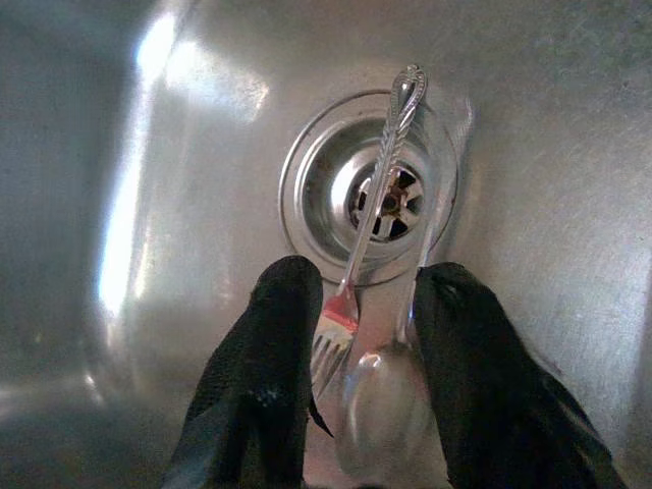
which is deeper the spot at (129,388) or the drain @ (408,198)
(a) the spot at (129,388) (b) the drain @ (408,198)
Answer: (a) the spot at (129,388)
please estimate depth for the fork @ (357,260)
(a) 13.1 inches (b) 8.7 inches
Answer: (b) 8.7 inches
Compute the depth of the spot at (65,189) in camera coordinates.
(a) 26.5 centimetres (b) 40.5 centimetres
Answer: (a) 26.5 centimetres
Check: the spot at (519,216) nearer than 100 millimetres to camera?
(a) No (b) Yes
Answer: (a) No
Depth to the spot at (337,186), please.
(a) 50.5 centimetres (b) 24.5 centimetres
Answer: (b) 24.5 centimetres
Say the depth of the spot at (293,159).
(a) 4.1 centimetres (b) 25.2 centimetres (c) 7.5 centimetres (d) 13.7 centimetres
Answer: (b) 25.2 centimetres
